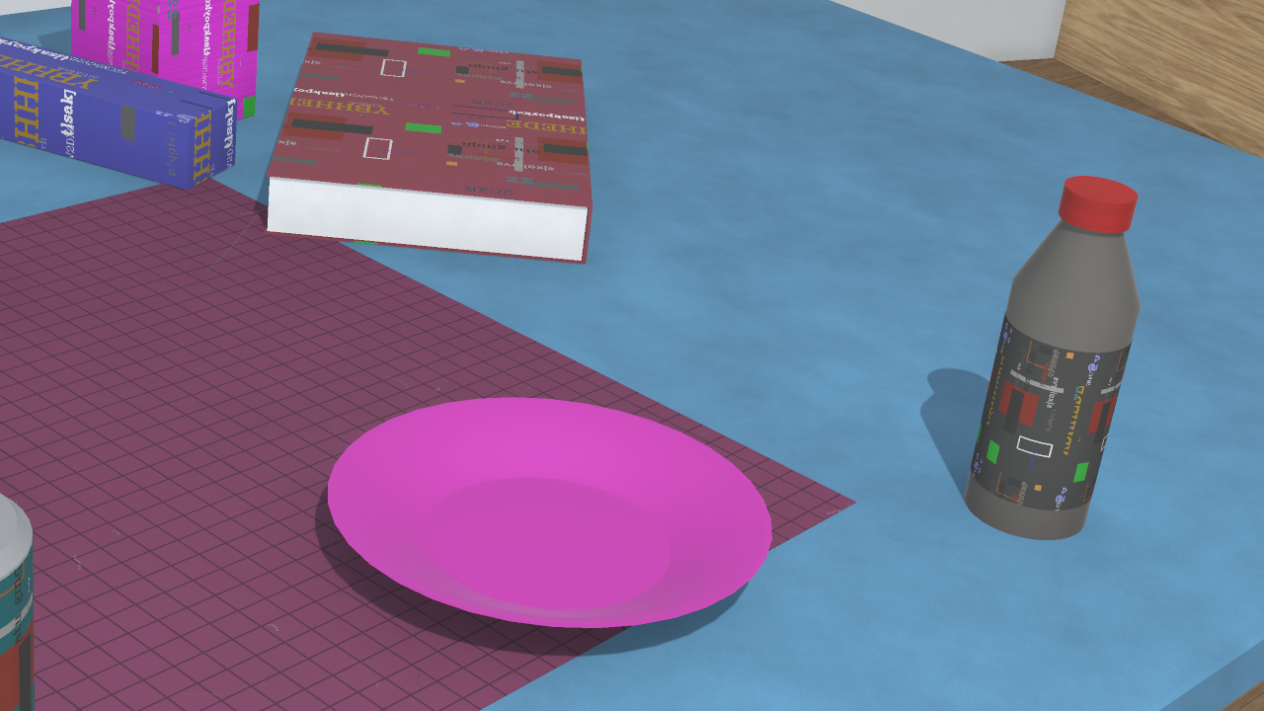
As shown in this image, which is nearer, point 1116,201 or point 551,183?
point 1116,201

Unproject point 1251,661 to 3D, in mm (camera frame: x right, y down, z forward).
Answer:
(252, 124, 813)

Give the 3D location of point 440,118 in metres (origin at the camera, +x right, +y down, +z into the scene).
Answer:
(-0.109, -0.135, 1.143)

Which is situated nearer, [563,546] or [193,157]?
[563,546]

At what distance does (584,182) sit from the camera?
42.58 inches

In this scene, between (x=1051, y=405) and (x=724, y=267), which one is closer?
(x=1051, y=405)

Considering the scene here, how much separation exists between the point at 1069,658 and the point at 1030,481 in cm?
9.5

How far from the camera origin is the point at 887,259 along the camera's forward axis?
1126 mm

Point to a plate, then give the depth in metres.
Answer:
[549, 513], 0.822 metres

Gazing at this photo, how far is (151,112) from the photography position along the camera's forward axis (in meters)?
1.08

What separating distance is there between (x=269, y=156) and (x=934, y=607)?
0.53 metres

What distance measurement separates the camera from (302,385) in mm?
904

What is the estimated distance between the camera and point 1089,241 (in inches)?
32.05

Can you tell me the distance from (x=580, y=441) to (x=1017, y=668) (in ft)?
0.69

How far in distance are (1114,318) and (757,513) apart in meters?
0.17

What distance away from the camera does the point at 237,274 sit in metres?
1.00

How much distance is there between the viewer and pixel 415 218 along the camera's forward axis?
3.454 ft

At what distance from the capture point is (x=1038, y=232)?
1.19m
